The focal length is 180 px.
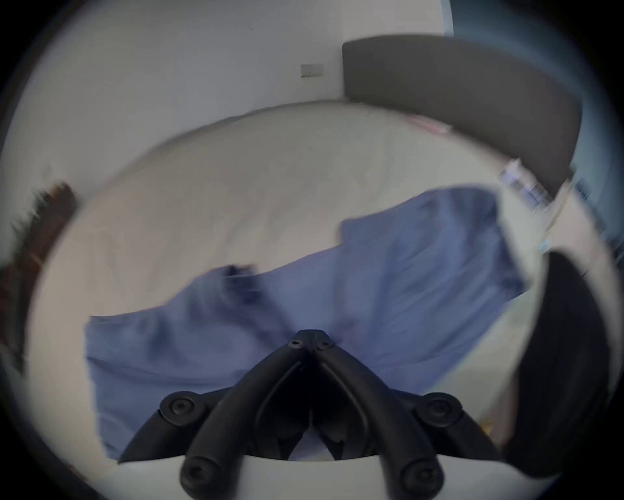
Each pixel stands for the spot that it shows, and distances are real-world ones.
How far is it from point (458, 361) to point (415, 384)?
4.7 cm

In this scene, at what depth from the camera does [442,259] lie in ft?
0.560

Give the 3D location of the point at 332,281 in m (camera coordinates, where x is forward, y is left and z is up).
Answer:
(0.163, -0.018, -0.028)

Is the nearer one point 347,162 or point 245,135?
point 347,162

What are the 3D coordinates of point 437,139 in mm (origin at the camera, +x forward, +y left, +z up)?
(461, -431, 381)

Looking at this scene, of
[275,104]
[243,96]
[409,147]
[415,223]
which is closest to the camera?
[415,223]

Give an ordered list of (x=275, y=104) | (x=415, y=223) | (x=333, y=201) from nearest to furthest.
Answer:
(x=415, y=223) → (x=333, y=201) → (x=275, y=104)

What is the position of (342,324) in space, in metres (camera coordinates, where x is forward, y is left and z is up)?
(0.139, -0.024, -0.059)

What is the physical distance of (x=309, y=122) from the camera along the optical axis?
54.4 centimetres

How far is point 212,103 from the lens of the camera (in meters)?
0.801

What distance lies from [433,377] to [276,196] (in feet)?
0.890

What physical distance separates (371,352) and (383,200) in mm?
190

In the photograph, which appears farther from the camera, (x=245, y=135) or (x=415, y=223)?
(x=245, y=135)

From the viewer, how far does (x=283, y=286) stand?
0.535 ft

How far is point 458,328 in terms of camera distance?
0.405ft

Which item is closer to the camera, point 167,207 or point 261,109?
point 167,207

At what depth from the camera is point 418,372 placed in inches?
4.27

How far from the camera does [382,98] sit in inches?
32.34

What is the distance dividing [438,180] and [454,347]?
0.949 ft

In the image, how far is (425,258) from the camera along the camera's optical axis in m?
0.173

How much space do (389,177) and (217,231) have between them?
0.891 feet

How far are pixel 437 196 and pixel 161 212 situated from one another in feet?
1.524

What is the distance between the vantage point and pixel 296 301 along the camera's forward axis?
0.505 feet
